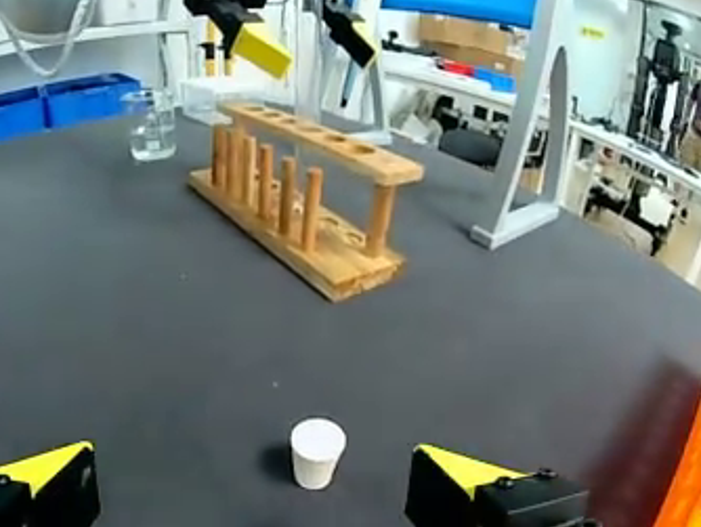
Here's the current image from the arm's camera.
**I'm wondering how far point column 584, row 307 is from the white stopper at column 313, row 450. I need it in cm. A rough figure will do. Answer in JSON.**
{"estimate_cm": 27}

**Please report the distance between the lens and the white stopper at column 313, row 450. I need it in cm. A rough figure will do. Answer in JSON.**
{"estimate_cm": 16}

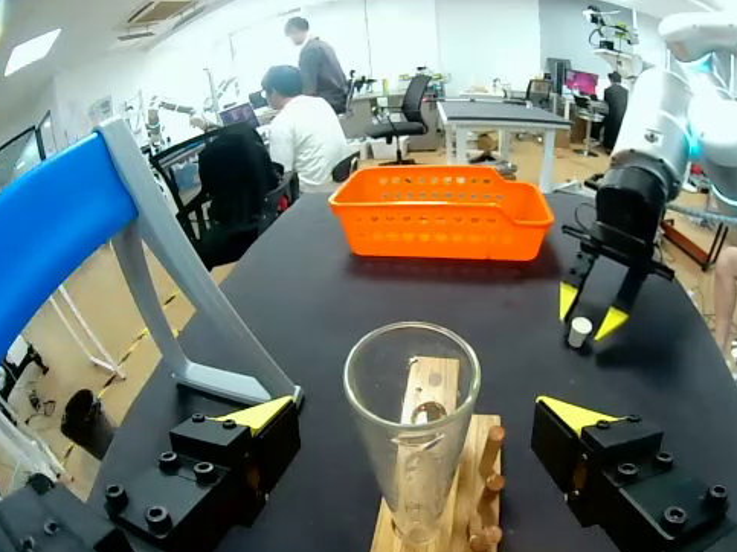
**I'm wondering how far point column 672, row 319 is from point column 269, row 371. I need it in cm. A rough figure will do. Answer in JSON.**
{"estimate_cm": 46}

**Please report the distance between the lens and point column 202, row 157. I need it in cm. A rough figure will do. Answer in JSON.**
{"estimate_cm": 105}

